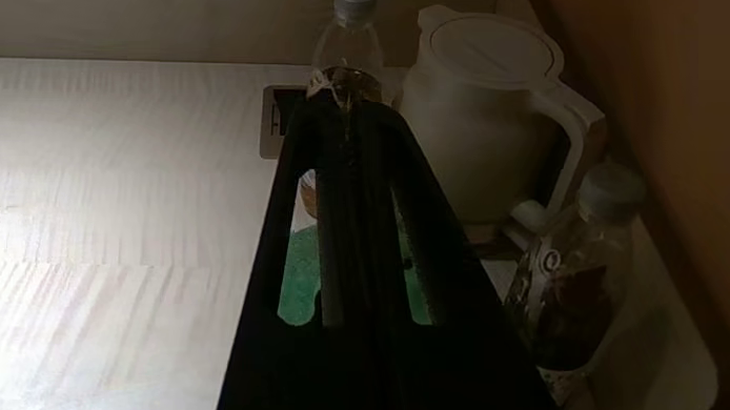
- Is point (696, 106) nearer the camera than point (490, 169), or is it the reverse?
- point (696, 106)
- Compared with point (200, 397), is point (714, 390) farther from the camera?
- no
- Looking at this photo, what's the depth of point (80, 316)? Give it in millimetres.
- 557 mm
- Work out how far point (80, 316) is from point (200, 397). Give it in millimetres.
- 130 mm
